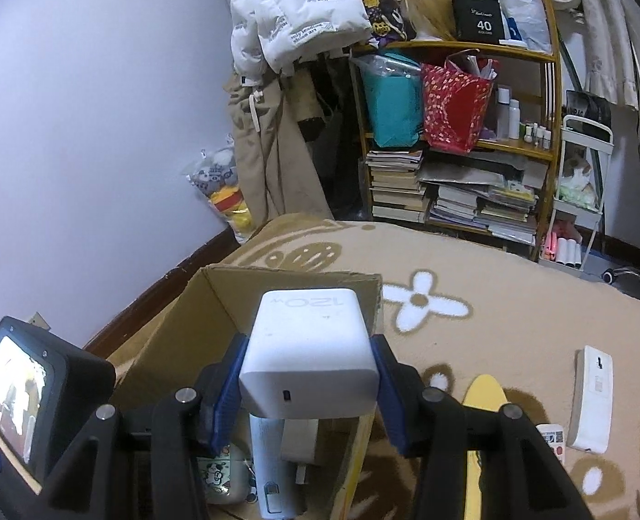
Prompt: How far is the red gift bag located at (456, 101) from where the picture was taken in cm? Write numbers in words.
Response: sixty-two centimetres

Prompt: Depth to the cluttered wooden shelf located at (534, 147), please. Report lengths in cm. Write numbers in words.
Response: sixty-six centimetres

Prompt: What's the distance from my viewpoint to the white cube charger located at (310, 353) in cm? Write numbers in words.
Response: ten centimetres

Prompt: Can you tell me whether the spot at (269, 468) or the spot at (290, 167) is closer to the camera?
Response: the spot at (269, 468)

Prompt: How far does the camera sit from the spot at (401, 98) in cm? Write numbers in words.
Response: seventy-one centimetres

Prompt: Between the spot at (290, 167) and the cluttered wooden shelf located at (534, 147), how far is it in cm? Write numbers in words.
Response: eighty-six centimetres

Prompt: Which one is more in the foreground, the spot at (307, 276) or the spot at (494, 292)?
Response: the spot at (307, 276)

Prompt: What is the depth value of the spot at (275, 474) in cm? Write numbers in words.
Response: fifteen centimetres

